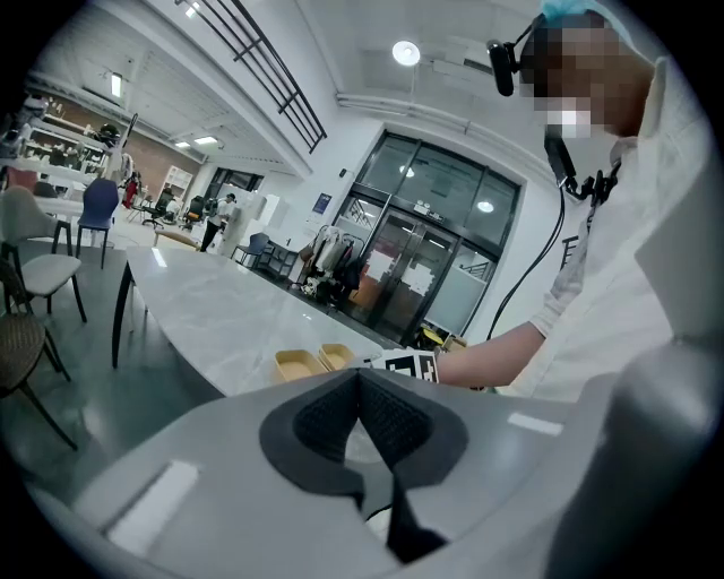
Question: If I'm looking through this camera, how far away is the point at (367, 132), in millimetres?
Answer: 3223 millimetres.

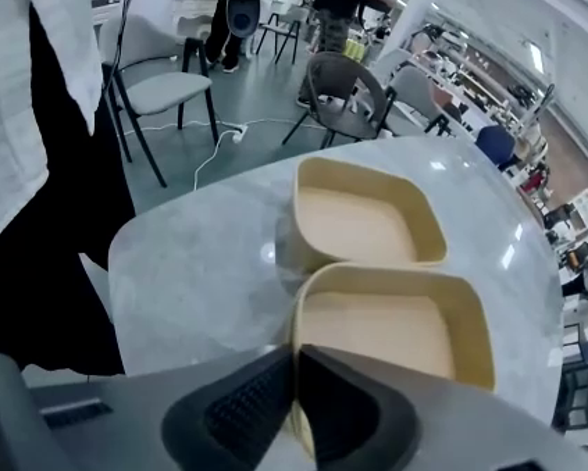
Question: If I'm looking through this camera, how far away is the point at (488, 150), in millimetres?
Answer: 1681 millimetres.

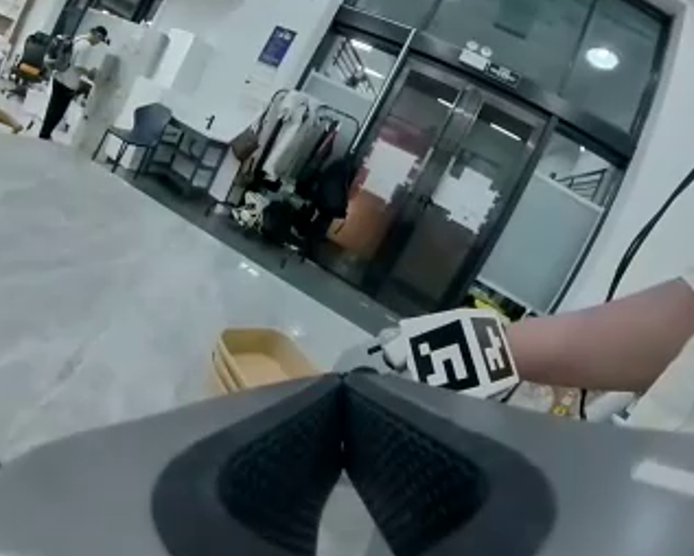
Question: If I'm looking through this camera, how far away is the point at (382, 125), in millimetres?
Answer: 3112 millimetres.

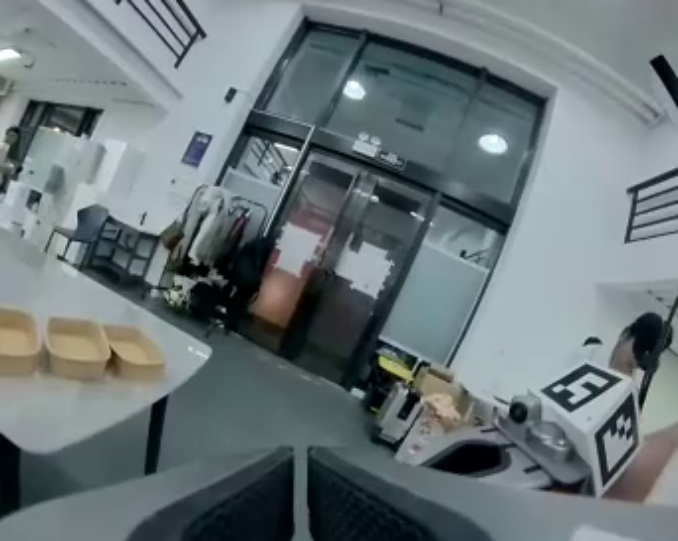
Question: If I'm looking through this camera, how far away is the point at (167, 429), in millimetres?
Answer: 1391 millimetres.

